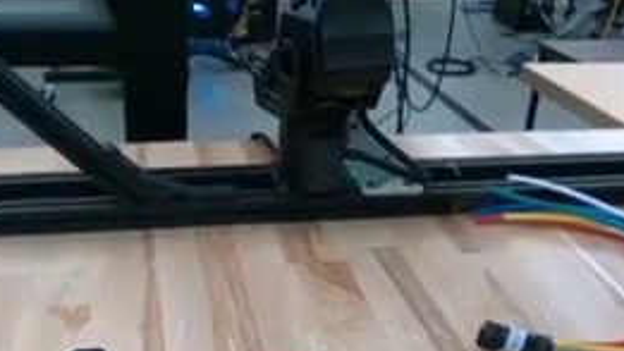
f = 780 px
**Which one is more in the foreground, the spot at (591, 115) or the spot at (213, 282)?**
The spot at (213, 282).

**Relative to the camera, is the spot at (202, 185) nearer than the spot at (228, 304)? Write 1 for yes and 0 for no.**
0

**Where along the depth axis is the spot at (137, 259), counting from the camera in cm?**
I'd say 54.0 centimeters.

